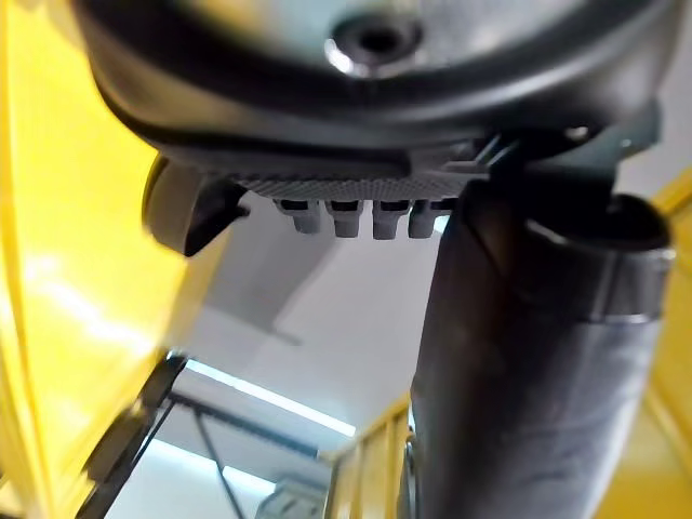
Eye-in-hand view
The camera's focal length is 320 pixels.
[request] I want the depth gap: how far behind the spot at (460, 375) is the spot at (41, 75)?
A: 0.10 m
B: 0.07 m
[reply] B
[request] I want the depth gap: how far behind the spot at (466, 337) is the spot at (60, 37)?
A: 0.04 m
B: 0.07 m
[reply] B
[request] Give an estimate of the distance between the spot at (60, 37) and the spot at (493, 359).
A: 1.02 m
B: 0.60 m
C: 0.35 m
D: 0.20 m
[reply] D
[request] how far is it the spot at (460, 375) to the spot at (456, 429)
[reply] 0.01 m
[request] Depth reading at the spot at (493, 359)?
A: 0.19 m
B: 0.05 m
C: 0.10 m
[reply] B
[request] Could you estimate how far the spot at (417, 191) is from the camera?
A: 0.16 m
B: 0.08 m
[reply] B
[request] Guess how far the spot at (456, 429) is from the lens.
A: 0.14 m
B: 0.06 m
[reply] B
